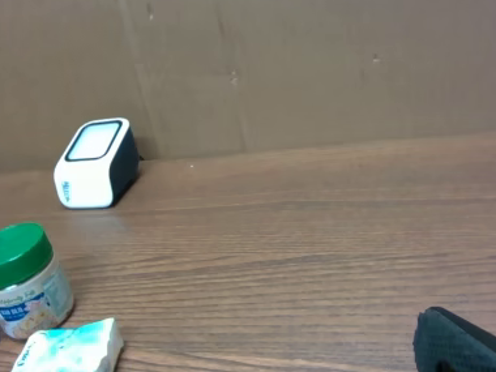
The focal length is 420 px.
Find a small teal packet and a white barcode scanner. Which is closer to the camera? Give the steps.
Small teal packet: at (65, 363), depth ≈ 30.1 cm
White barcode scanner: at (94, 175), depth ≈ 56.1 cm
Compare the depths: 30.1 < 56.1
Closer: small teal packet
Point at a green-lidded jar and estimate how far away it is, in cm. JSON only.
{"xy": [13, 264], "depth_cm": 34.2}
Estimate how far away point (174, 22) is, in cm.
59.7
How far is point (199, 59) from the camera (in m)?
0.612
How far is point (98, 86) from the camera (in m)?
0.678
